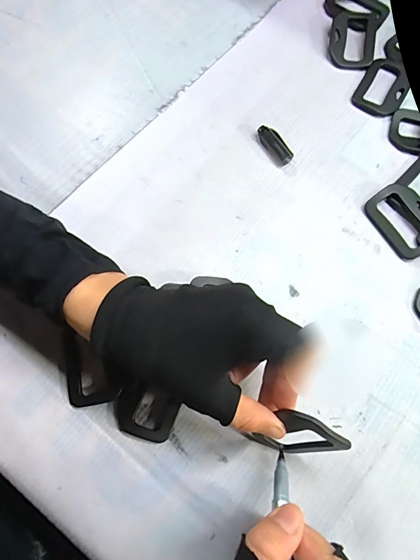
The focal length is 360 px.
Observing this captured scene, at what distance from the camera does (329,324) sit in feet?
0.878

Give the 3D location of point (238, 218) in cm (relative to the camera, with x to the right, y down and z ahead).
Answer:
(2.3, -5.1, 29.3)

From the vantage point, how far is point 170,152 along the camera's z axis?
0.309 metres

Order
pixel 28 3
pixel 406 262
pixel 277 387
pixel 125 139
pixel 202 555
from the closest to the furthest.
pixel 277 387 → pixel 202 555 → pixel 406 262 → pixel 125 139 → pixel 28 3

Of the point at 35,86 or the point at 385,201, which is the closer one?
the point at 385,201

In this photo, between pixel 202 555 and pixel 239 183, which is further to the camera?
pixel 239 183

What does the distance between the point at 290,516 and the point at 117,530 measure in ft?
0.377

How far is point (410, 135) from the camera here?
0.317 meters

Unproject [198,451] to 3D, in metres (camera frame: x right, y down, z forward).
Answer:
(-0.008, 0.116, 0.242)

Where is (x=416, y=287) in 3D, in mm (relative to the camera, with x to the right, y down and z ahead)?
(160, 6, 277)

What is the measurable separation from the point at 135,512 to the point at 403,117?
1.250ft

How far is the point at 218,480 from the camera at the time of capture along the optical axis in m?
0.237

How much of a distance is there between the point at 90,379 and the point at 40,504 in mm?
84

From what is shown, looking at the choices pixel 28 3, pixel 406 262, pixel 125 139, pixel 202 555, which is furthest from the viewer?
pixel 28 3

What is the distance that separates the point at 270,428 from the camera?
0.202m

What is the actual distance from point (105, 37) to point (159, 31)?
5.3 cm

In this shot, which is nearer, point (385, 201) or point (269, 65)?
point (385, 201)

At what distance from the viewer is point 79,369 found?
0.842 ft

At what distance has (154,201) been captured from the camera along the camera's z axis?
0.295 m

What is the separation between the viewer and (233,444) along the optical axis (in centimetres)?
24.3

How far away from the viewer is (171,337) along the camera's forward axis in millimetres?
184

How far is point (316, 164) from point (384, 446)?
0.226 meters

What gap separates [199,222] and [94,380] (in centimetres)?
14.4
